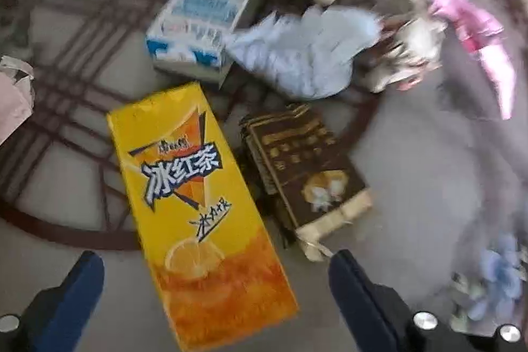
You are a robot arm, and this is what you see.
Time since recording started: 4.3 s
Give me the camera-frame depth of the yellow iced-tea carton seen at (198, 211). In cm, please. 15.5 centimeters
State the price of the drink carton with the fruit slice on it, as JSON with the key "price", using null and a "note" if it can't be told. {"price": null, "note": "can't tell the price from the photo"}
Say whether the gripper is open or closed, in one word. Open
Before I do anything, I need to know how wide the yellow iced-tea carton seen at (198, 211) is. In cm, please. 5.7 centimeters
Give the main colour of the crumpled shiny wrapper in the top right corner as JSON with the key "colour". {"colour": "pink"}
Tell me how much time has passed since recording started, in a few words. 4.3 seconds
